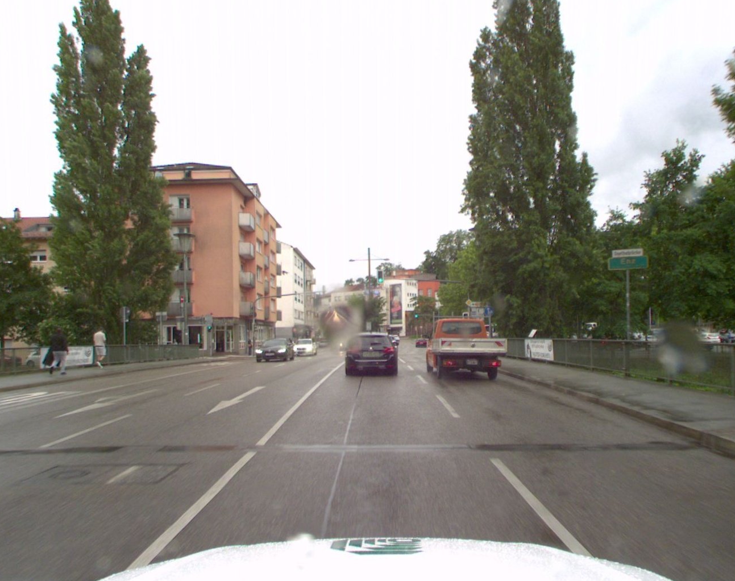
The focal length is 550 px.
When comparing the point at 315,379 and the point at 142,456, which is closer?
the point at 142,456

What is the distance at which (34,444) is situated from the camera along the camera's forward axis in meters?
7.52

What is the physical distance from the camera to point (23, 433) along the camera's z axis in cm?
840

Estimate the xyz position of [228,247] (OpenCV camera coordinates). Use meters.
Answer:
(-12.91, -3.88, 51.71)

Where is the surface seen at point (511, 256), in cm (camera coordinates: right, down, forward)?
(969, -221, 3717)

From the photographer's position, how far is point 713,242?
38251 mm

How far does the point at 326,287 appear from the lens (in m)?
52.5

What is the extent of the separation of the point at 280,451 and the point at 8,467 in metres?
3.09

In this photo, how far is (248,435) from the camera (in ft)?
25.6

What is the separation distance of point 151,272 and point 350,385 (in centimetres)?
3218

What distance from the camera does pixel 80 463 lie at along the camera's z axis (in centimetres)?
634

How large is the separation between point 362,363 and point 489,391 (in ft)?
18.5

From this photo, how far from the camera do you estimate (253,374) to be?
59.9 feet

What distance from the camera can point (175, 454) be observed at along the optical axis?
6.69 meters

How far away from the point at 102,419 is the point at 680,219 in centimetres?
4072

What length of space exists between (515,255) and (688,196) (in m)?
15.1

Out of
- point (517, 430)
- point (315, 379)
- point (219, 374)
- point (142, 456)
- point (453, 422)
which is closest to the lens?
point (142, 456)

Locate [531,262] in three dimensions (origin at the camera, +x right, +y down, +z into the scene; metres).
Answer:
(10.53, -1.73, 35.68)

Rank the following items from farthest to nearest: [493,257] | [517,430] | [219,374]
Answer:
[493,257] > [219,374] > [517,430]

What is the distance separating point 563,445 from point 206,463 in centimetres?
443

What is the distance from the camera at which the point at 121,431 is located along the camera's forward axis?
826cm

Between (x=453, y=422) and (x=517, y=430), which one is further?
(x=453, y=422)

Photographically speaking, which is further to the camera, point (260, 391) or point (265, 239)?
point (265, 239)
